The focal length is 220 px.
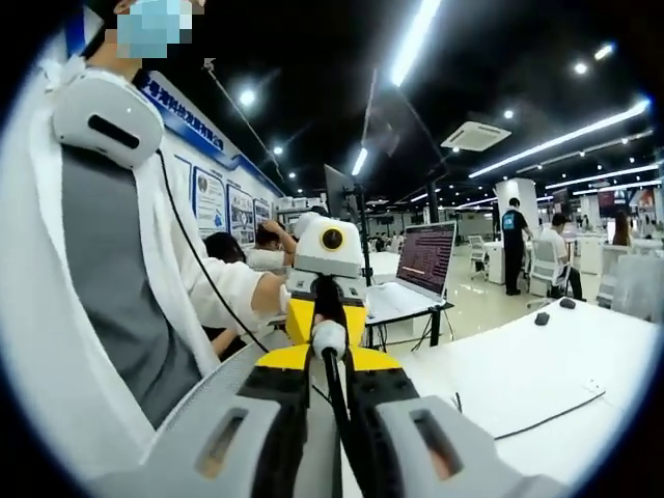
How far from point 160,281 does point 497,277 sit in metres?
4.48

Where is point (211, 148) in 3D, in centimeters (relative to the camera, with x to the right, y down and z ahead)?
(-131.7, -111.2, 193.4)

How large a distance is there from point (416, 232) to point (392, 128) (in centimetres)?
40.9

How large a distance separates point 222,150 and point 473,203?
19.221 feet

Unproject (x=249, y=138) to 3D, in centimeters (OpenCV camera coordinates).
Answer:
(-126.3, -172.0, 286.4)

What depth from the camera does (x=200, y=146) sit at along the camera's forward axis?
5.796 ft

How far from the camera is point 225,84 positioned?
1662 mm

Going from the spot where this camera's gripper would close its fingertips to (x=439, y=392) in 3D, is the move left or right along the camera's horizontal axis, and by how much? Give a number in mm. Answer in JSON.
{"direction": "right", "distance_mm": 247}

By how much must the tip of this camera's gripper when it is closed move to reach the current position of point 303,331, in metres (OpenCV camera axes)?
(-0.024, -0.005, 0.021)

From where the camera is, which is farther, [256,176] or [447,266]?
[256,176]

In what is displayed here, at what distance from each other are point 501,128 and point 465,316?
103.90 inches

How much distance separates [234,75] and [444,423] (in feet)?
8.69

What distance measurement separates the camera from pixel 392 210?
474.6 cm

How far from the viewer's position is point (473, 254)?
400.1 cm

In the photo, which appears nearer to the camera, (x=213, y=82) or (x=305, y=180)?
(x=213, y=82)

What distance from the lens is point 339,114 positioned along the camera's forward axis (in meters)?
2.62

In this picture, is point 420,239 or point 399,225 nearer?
point 420,239

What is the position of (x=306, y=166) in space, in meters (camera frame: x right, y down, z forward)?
(-0.529, -1.746, 4.274)

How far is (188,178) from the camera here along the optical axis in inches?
63.58

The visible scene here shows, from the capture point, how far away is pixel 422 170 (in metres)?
0.56

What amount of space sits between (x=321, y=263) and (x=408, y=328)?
2054 millimetres

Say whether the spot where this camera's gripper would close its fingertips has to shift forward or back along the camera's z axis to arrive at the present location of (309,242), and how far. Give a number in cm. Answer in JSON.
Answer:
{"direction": "forward", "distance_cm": 12.8}

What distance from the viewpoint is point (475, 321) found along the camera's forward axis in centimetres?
214.3

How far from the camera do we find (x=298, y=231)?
0.28m

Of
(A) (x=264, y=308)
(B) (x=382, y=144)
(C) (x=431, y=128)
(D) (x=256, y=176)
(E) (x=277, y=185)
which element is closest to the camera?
(A) (x=264, y=308)

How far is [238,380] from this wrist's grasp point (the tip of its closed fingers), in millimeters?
188

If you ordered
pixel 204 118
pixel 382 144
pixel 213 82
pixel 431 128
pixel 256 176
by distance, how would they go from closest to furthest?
pixel 382 144, pixel 213 82, pixel 204 118, pixel 431 128, pixel 256 176
